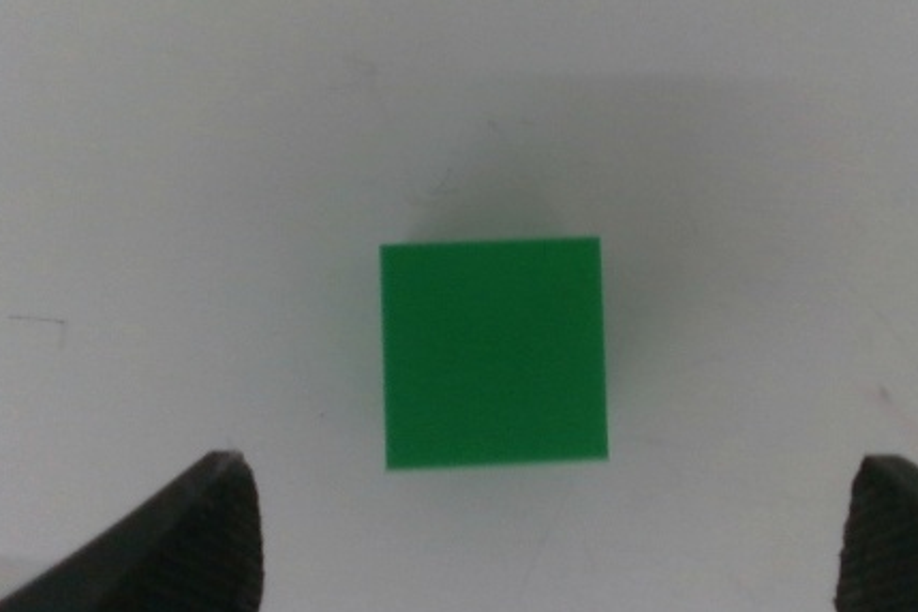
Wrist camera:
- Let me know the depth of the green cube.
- It's 22.2 cm away.
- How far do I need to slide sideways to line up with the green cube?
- 0.9 cm to the left.
